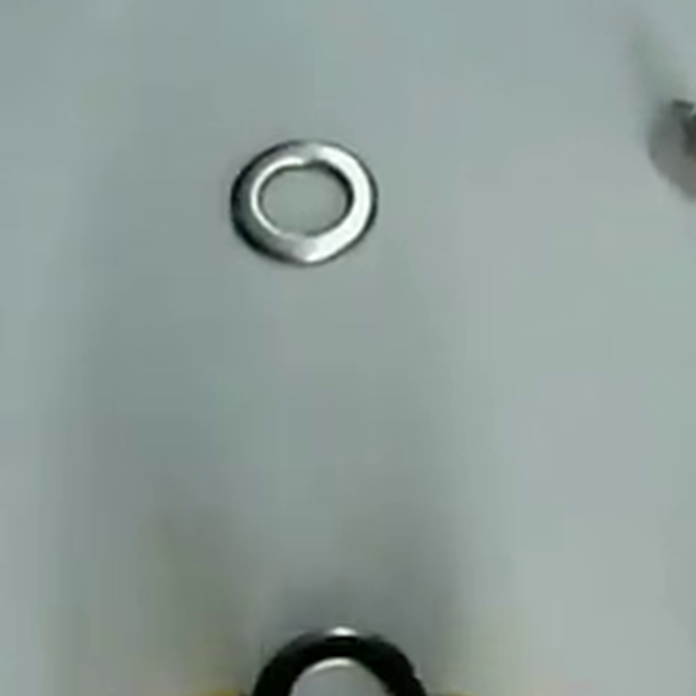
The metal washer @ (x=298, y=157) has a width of 35 millimeters.
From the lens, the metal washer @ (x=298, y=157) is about 150 millimeters away.
